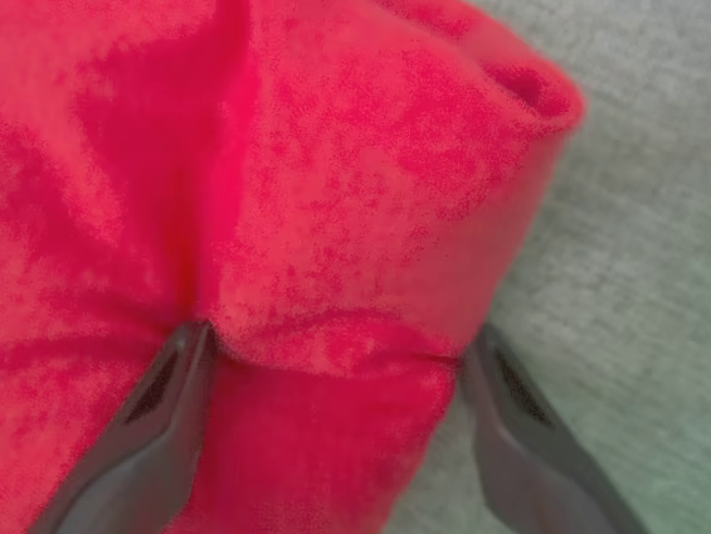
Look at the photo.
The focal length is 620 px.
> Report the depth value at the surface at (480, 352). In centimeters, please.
9.5 cm.
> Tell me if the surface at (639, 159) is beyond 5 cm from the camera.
Yes.
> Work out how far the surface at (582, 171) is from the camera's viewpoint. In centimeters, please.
9.3 cm.
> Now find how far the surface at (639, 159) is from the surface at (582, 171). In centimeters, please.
0.8 cm.
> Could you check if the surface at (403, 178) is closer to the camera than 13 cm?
Yes.
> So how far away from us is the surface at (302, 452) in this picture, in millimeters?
99 mm.
